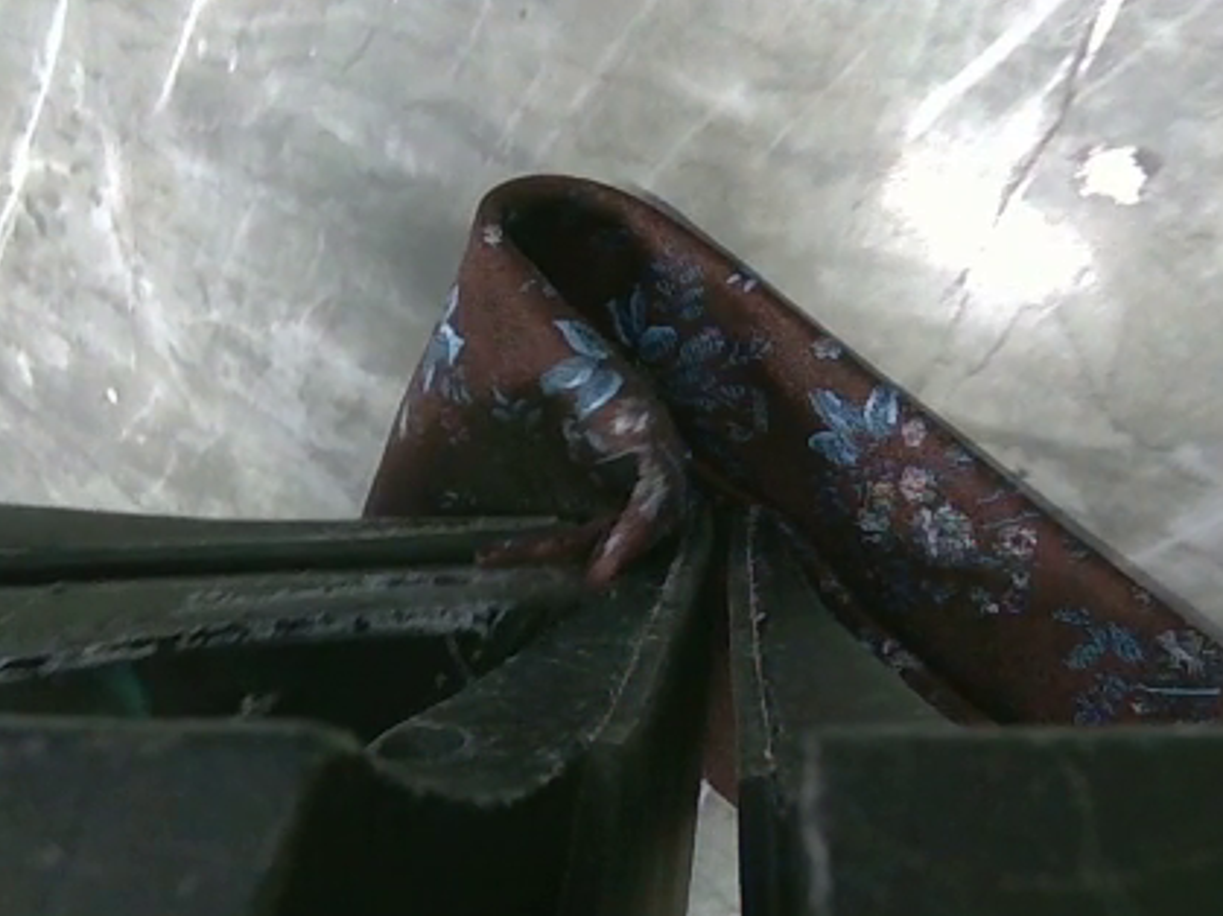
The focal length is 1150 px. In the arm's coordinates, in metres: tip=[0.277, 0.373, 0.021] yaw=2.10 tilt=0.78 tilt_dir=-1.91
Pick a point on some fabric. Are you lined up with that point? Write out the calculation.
Fabric: at (617, 377)
Spot straight below the gripper: (719, 535)
Offset right in the picture ≈ -0.004 m
Offset up in the picture ≈ 0.024 m
Picture right, in the arm's axes = (cos(yaw), sin(yaw)) = (cos(2.10), sin(2.10)) = (-0.505, 0.863)
Picture up, in the arm's axes = (-sin(yaw), cos(yaw)) = (-0.863, -0.505)
Move = offset right × picture right + offset up × picture up = -0.004 × (-0.505, 0.863) + 0.024 × (-0.863, -0.505) = (-0.019, -0.016) m
Target = tip + move = (0.277, 0.373) + (-0.019, -0.016) = (0.258, 0.357) m
Length of the move = √((-0.019)² + (-0.016)²) = 0.025 m
Lined up (within 0.02 m)? 0.025 ≥ 0.02, so no
